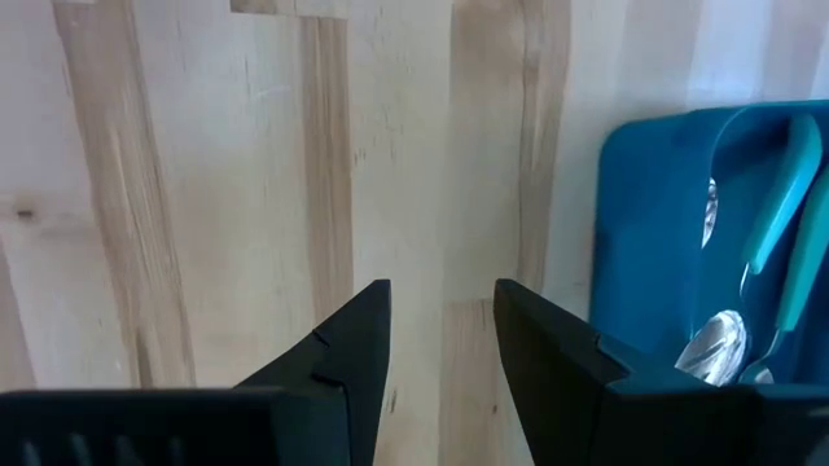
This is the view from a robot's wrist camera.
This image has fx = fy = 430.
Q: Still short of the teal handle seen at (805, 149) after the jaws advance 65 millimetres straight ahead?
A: Yes.
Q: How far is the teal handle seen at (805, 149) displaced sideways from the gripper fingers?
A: Roughly 19.4 centimetres right for the teal handle seen at (805, 149).
